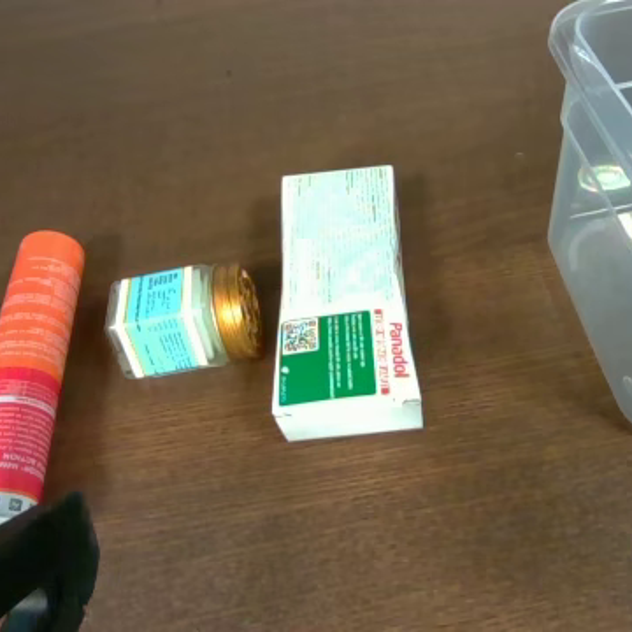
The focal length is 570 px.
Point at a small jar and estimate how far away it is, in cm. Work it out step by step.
Pixel: (185, 313)
Endpoints: (108, 331), (257, 307)
Apparent size = √((257 − 108)² + (331 − 307)²) = 151 px
Actual size ≈ 5.6 cm
Distance from the camera = focal length × actual size ÷ apparent size = 570 × 5.6 ÷ 151 = 21.1 cm
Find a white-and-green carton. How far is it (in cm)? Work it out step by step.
Pixel: (344, 387)
Endpoints: (282, 309), (402, 297)
Apparent size = √((402 − 282)² + (309 − 297)²) = 121 px
Actual size ≈ 4.6 cm
Distance from the camera = focal length × actual size ÷ apparent size = 570 × 4.6 ÷ 121 = 21.7 cm
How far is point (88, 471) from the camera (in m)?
0.22
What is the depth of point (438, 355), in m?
0.23
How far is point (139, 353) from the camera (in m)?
0.22
